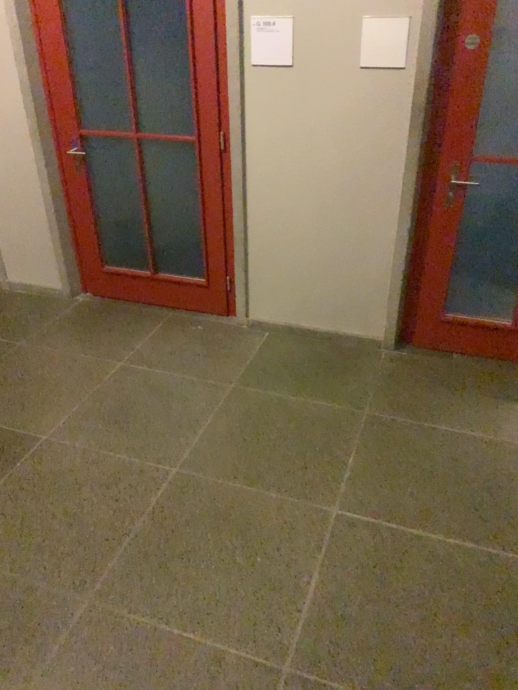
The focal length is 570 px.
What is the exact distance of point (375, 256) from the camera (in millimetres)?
3184

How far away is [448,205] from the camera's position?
9.77 ft

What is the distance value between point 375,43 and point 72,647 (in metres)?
2.75

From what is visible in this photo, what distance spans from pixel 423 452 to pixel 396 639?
0.92 metres

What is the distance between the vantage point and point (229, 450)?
2.66m

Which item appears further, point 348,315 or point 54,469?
point 348,315

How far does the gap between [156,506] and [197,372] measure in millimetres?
982

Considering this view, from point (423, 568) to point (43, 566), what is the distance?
1397 millimetres

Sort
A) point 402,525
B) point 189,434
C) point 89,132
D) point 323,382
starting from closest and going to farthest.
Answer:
point 402,525, point 189,434, point 323,382, point 89,132

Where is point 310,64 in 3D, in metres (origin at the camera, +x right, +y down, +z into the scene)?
(0.25, -1.33, 2.80)

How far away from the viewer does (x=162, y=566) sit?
6.97 ft

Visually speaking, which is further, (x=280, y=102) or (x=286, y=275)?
(x=286, y=275)

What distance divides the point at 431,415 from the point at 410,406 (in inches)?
4.4

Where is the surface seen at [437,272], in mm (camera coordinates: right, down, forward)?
(991, -361, 3178)

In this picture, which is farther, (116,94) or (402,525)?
(116,94)

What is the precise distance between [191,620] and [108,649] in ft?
0.91

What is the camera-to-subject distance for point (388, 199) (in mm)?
3002

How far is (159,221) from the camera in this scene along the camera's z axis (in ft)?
11.8

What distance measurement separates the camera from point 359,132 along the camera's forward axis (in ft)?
9.44

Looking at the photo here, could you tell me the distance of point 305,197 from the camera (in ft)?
10.3

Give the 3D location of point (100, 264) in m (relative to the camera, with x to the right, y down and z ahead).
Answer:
(-1.12, -0.52, 4.07)

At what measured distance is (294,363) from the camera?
325 centimetres

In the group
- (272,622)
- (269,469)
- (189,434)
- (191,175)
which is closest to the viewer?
(272,622)
